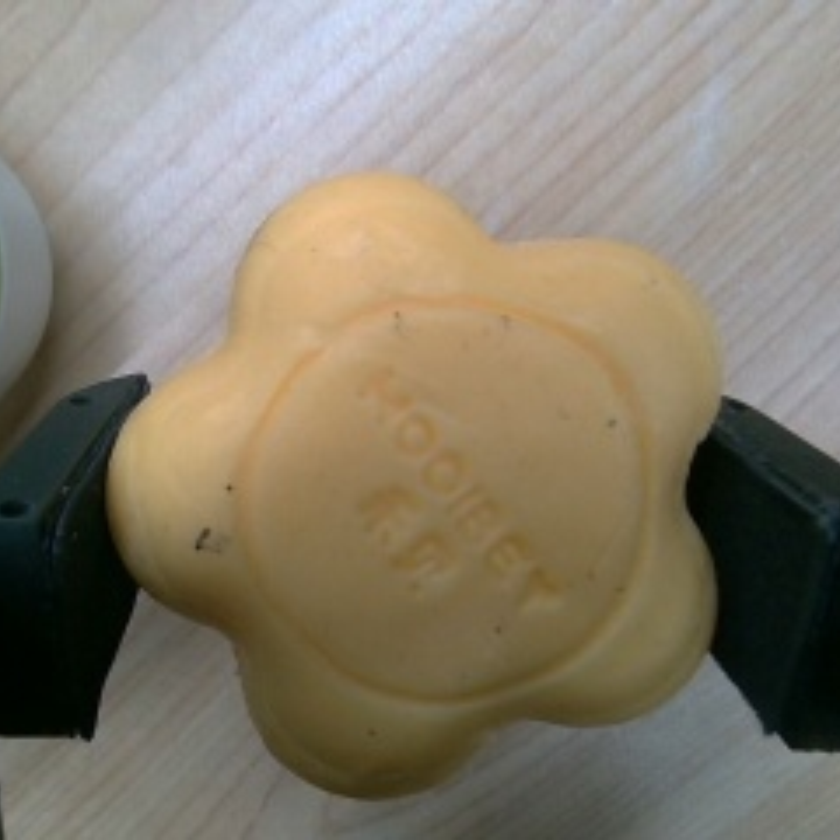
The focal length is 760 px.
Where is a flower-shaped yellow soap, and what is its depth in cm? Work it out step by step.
Location: (397, 481)
Opposite edges: (403, 794), (422, 188)
Size in pixels = √((422 - 403)² + (794 - 188)²) = 606 px
Physical size ≈ 5.9 cm
Distance from the camera = focal length · physical size / size in pixels = 760 · 5.9 / 606 = 7.4 cm
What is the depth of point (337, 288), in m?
0.069
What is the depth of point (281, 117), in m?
0.116
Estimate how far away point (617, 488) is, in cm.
6.9
